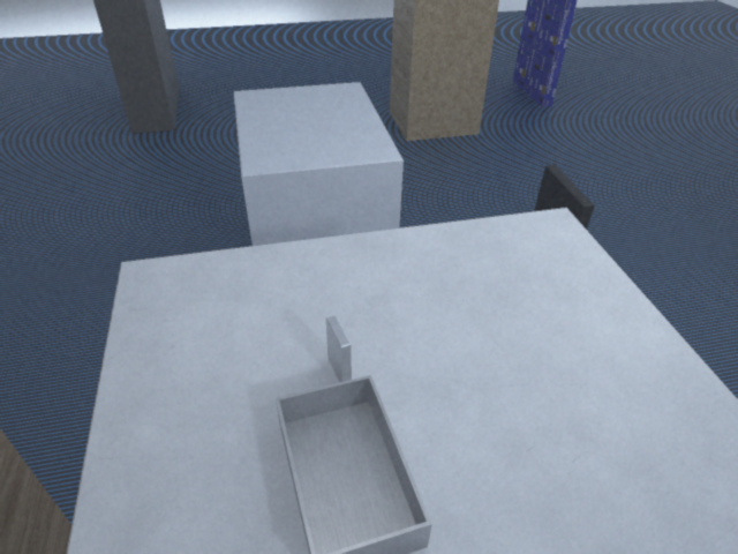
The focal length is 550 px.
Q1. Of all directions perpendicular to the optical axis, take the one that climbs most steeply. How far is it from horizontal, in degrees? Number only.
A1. 49

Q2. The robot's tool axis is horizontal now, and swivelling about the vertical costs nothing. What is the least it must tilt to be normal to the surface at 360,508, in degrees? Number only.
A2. 90

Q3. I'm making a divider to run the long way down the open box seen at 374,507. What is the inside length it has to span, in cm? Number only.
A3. 14

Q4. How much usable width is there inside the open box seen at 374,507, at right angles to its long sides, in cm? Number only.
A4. 9

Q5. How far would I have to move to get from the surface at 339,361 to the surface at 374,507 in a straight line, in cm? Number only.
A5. 14

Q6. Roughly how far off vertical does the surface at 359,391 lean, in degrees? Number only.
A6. 0

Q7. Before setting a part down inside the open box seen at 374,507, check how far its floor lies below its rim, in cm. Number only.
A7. 4

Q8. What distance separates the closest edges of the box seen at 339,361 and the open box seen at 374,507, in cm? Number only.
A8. 2

